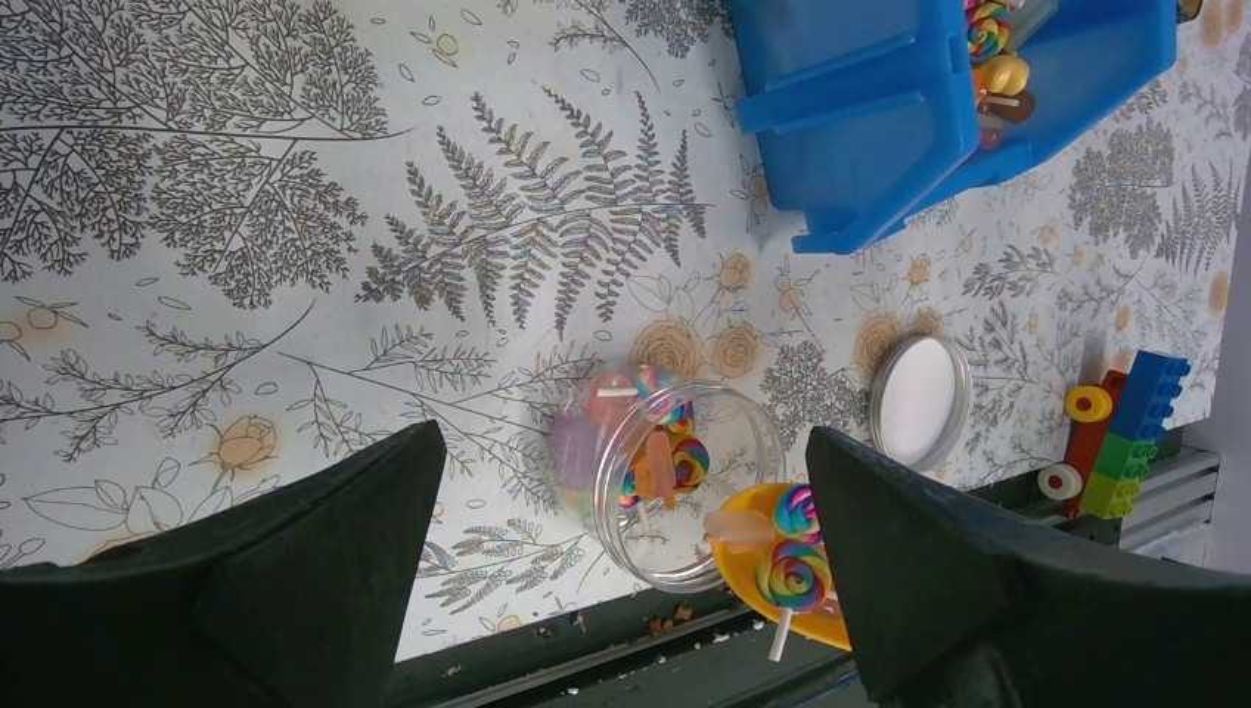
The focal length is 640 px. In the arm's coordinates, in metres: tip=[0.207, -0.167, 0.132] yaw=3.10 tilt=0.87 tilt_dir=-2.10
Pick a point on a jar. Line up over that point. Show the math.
Jar: pixel (636, 401)
Going straight down, the gripper lands at: (470, 371)
Offset right in the image ≈ 0.062 m
Offset up in the image ≈ -0.013 m
Image right, in the arm's axes = (cos(yaw), sin(yaw)) = (cos(3.10), sin(3.10)) = (-0.999, 0.042)
Image up, in the arm's axes = (-sin(yaw), cos(yaw)) = (-0.042, -0.999)
Move = offset right × image right + offset up × image up = 0.062 × (-0.999, 0.042) + (-0.013) × (-0.042, -0.999) = (-0.061, 0.016) m
New position = tip + move = (0.207, -0.167) + (-0.061, 0.016) = (0.146, -0.151) m
Distance to move = √((-0.061)² + 0.016²) = 0.063 m
Lined up before moving (within 0.02 m)? 0.063 ≥ 0.02, so no
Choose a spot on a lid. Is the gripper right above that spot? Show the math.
Lid: pixel (922, 382)
Going straight down, the gripper lands at: (470, 371)
Offset right in the image ≈ 0.280 m
Offset up in the image ≈ -0.025 m
Image right, in the arm's axes = (cos(yaw), sin(yaw)) = (cos(3.10), sin(3.10)) = (-0.999, 0.042)
Image up, in the arm's axes = (-sin(yaw), cos(yaw)) = (-0.042, -0.999)
Move = offset right × image right + offset up × image up = 0.280 × (-0.999, 0.042) + (-0.025) × (-0.042, -0.999) = (-0.279, 0.037) m
New position = tip + move = (0.207, -0.167) + (-0.279, 0.037) = (-0.072, -0.130) m
Distance to move = √((-0.279)² + 0.037²) = 0.281 m
Lined up (within 0.02 m)? 0.281 ≥ 0.02, so no
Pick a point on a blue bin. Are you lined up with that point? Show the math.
Blue bin: pixel (857, 111)
Going straight down, the gripper lands at: (470, 371)
Offset right in the image ≈ 0.124 m
Offset up in the image ≈ 0.099 m
Image right, in the arm's axes = (cos(yaw), sin(yaw)) = (cos(3.10), sin(3.10)) = (-0.999, 0.042)
Image up, in the arm's axes = (-sin(yaw), cos(yaw)) = (-0.042, -0.999)
Move = offset right × image right + offset up × image up = 0.124 × (-0.999, 0.042) + 0.099 × (-0.042, -0.999) = (-0.128, -0.094) m
New position = tip + move = (0.207, -0.167) + (-0.128, -0.094) = (0.079, -0.261) m
Distance to move = √((-0.128)² + (-0.094)²) = 0.159 m
Lined up (within 0.02 m)? 0.159 ≥ 0.02, so no
